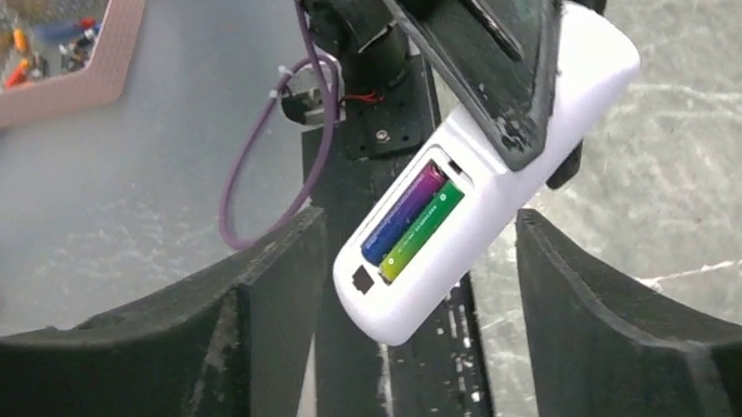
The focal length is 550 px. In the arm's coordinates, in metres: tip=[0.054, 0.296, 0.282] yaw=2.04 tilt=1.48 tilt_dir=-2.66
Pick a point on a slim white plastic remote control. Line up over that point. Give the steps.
Slim white plastic remote control: at (450, 204)
Spot straight below the gripper: (453, 287)
Gap right in the image ≈ 0.003 m
Gap up in the image ≈ 0.022 m
Image right, in the arm's axes = (cos(yaw), sin(yaw)) = (cos(2.04), sin(2.04)) = (-0.452, 0.892)
Image up, in the arm's axes = (-sin(yaw), cos(yaw)) = (-0.892, -0.452)
Move = gap right × image right + gap up × image up = 0.003 × (-0.452, 0.892) + 0.022 × (-0.892, -0.452) = (-0.021, -0.007) m
Goal = tip + move = (0.054, 0.296) + (-0.021, -0.007) = (0.033, 0.289) m
Length of the move = √((-0.021)² + (-0.007)²) = 0.022 m
Already lined up (within 0.02 m)? 0.022 ≥ 0.02, so no
